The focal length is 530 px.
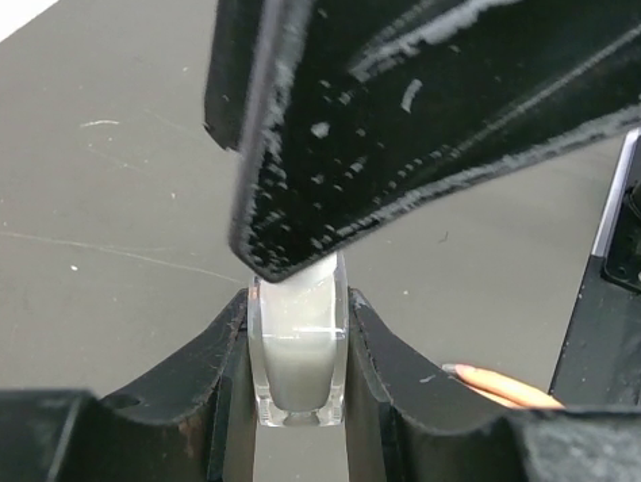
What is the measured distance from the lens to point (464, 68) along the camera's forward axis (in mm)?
64

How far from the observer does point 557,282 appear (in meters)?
0.479

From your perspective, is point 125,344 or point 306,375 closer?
point 306,375

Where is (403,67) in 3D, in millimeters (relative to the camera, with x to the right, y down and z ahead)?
(10, -21, 63)

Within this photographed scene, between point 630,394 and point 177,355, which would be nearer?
point 177,355

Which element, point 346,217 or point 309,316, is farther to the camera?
point 309,316

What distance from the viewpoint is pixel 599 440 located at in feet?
0.107

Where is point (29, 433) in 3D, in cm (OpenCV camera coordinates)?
(-1.8, 1.2, 3.2)

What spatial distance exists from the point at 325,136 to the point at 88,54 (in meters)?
0.655

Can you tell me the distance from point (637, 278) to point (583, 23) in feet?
1.599

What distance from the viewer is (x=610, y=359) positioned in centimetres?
43.8

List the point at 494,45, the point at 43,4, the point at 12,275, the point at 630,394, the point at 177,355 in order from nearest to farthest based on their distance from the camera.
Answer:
the point at 494,45, the point at 177,355, the point at 630,394, the point at 12,275, the point at 43,4

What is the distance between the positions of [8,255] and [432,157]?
49.5cm

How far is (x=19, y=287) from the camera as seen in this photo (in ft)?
1.473

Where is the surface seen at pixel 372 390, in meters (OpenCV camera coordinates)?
(0.008, 0.023, 0.082)

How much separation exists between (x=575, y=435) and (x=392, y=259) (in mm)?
453

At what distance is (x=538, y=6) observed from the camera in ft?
0.193

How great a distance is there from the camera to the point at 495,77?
65 mm

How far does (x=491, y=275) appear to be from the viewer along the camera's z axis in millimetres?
479

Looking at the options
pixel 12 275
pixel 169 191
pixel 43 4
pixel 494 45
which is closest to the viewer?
pixel 494 45

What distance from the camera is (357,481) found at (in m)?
0.098

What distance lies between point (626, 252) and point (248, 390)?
0.483 m

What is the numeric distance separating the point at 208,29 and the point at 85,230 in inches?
12.58
